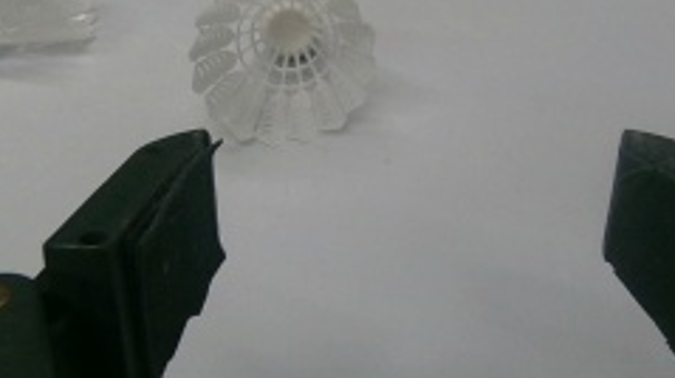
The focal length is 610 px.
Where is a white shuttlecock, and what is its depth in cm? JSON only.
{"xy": [283, 49], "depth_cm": 22.1}
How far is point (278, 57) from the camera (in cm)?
22.2
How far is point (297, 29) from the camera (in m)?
0.219
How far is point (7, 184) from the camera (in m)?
0.225
